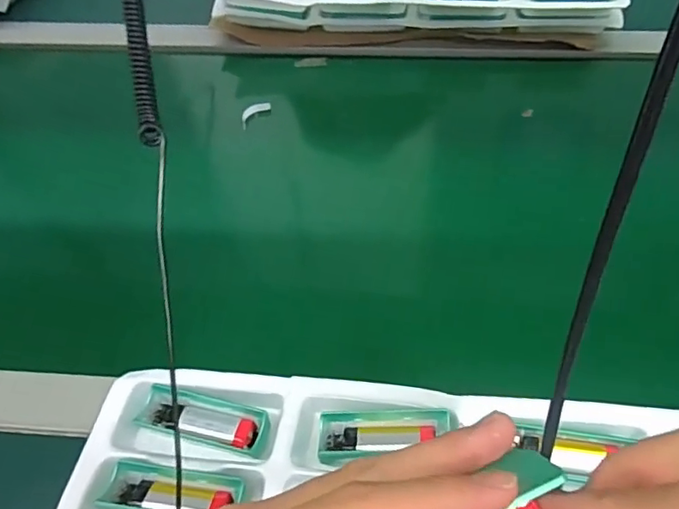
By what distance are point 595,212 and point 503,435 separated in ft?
1.91

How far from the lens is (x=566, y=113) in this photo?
0.65 meters

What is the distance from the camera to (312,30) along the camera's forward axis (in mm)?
621

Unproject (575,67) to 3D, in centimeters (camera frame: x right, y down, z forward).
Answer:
(28.6, -22.6, 62.1)

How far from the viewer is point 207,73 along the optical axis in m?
0.78

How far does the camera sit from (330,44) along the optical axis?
62.0 cm

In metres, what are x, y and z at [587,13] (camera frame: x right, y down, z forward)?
(0.267, -0.258, 0.549)

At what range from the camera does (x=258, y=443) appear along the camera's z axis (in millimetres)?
331

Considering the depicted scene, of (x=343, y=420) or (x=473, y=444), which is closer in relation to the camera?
(x=473, y=444)

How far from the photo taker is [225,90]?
0.78 m

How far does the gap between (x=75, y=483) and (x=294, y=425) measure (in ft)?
0.42

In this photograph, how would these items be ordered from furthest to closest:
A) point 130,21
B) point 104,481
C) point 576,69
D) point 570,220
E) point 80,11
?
point 80,11, point 570,220, point 576,69, point 104,481, point 130,21

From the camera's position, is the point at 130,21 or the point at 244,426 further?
the point at 244,426

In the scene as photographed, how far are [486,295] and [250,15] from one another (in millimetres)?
457

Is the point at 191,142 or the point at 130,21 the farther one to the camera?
the point at 191,142

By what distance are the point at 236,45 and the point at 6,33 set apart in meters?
0.31

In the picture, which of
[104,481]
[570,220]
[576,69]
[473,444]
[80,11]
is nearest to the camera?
[473,444]

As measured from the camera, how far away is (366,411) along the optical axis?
0.33 m

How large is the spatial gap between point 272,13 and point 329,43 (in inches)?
2.80

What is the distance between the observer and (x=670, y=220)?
1.13 m

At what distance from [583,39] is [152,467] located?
0.57m

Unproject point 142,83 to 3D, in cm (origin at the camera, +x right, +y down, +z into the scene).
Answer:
(-8.4, -7.4, 23.7)

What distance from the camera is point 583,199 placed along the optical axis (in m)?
0.67
